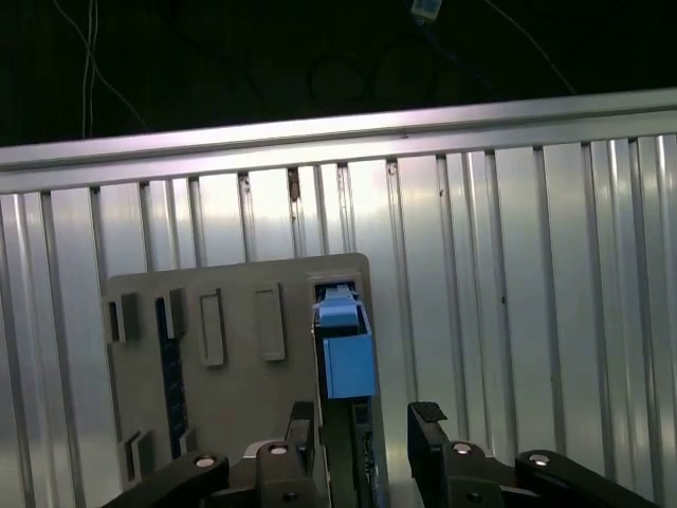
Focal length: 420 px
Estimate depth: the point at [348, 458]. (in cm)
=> 18.5 cm.
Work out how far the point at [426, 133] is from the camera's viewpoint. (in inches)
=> 13.5 in.
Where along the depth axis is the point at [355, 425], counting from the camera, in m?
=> 0.184 m.
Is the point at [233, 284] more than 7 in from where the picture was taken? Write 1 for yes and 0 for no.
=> 1
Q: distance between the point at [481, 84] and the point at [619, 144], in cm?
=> 92.3 cm.
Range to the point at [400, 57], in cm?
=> 115.1 cm.
